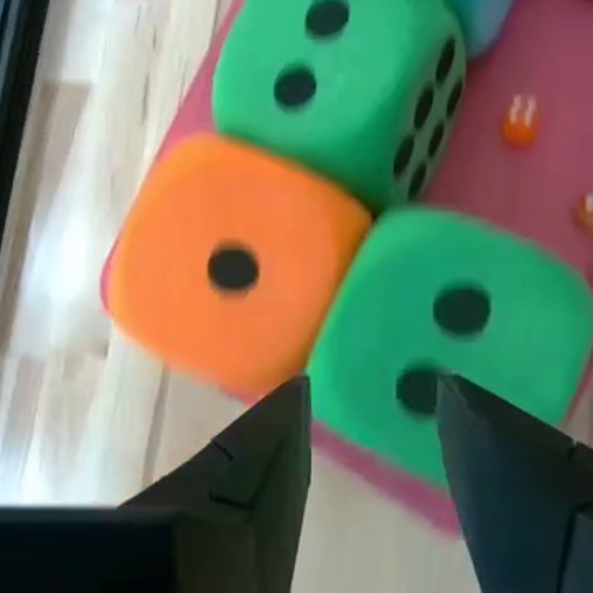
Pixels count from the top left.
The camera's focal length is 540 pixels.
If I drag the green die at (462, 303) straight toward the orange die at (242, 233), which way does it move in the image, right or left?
Left

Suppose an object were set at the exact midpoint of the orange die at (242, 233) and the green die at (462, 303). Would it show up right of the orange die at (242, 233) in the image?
Yes

